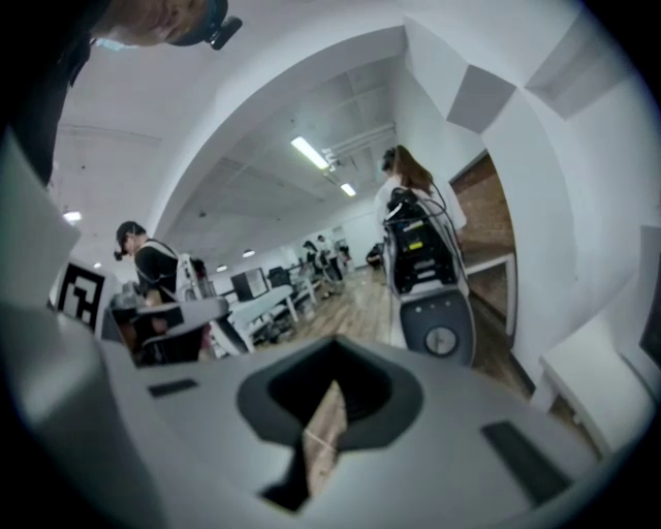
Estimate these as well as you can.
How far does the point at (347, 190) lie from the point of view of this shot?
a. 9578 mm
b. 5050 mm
b. 5050 mm
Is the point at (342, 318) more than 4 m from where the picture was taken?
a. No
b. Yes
a. No
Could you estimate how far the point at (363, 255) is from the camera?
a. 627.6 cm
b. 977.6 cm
a. 627.6 cm
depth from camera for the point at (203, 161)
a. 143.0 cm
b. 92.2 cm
b. 92.2 cm
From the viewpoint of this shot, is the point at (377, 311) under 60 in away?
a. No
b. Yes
a. No
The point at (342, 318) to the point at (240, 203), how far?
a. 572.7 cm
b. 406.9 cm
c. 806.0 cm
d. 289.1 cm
b. 406.9 cm
